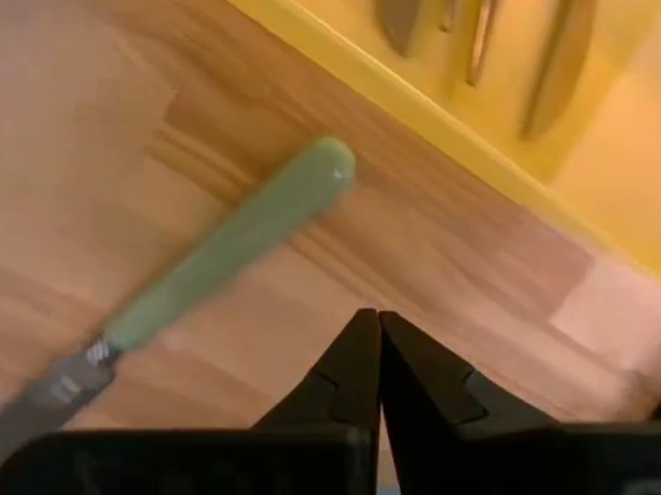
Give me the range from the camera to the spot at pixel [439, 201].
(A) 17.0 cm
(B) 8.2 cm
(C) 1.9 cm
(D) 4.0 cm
(A)
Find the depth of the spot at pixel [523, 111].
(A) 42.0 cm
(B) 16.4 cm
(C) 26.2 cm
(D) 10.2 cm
(B)
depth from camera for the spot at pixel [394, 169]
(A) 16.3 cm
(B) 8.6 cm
(A)
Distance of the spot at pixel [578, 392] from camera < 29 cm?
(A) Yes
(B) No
(A)
